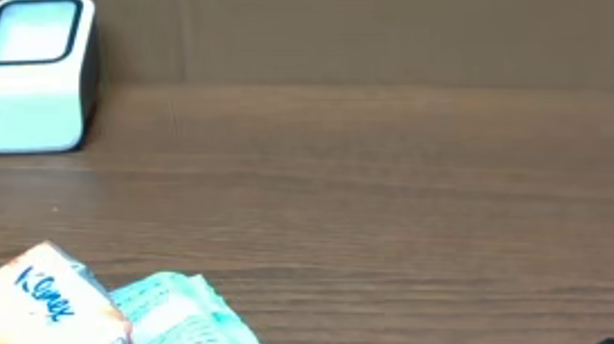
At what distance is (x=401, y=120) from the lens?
0.578 meters

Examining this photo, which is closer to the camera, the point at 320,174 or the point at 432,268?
the point at 432,268

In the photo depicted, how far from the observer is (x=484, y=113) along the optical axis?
58.5 cm

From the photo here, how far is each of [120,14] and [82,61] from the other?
118mm

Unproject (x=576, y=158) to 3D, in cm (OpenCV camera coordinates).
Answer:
(18.5, -1.1, 52.4)

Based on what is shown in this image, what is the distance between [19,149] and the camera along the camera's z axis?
526 millimetres

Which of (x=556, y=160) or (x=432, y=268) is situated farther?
(x=556, y=160)

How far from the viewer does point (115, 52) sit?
25.28 inches

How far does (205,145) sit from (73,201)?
0.111 meters

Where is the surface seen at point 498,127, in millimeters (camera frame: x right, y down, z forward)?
(142, -35, 566)

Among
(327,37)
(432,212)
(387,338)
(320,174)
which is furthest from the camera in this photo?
(327,37)

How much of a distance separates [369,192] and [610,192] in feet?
0.497

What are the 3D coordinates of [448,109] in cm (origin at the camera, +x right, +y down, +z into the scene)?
(11.1, -5.1, 59.4)

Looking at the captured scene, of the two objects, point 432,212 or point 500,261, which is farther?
point 432,212

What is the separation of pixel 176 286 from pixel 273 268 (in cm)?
18.8

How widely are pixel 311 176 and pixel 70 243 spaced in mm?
166

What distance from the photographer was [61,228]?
1.476 ft

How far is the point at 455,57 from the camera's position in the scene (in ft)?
2.021

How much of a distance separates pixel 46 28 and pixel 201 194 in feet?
0.633

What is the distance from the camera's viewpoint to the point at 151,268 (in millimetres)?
417

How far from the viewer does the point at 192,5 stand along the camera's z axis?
0.613 meters

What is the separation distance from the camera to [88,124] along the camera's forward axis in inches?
22.53

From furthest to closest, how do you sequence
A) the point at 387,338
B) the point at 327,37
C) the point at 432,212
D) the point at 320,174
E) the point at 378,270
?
the point at 327,37 > the point at 320,174 > the point at 432,212 > the point at 378,270 > the point at 387,338
